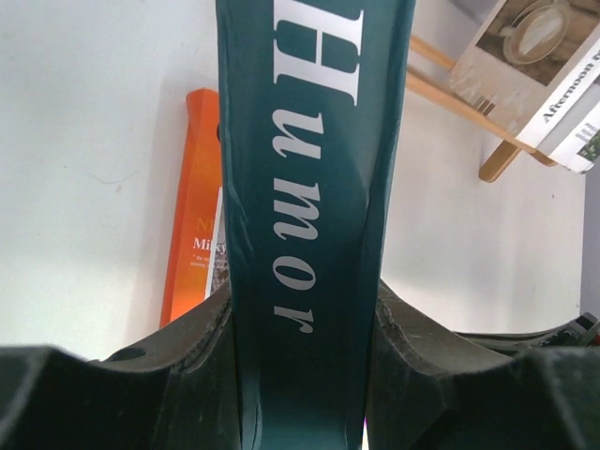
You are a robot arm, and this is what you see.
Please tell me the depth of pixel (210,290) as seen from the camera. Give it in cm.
Maybe 36.1 centimetres.
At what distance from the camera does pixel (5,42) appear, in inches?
About 12.5 inches.
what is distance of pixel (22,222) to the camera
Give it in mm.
About 314 millimetres.
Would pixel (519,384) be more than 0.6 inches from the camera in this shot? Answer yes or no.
Yes.
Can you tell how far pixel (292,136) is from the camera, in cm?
I'd say 8.4 centimetres.
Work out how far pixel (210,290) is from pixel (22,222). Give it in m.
Roughly 0.155 metres in a straight line.
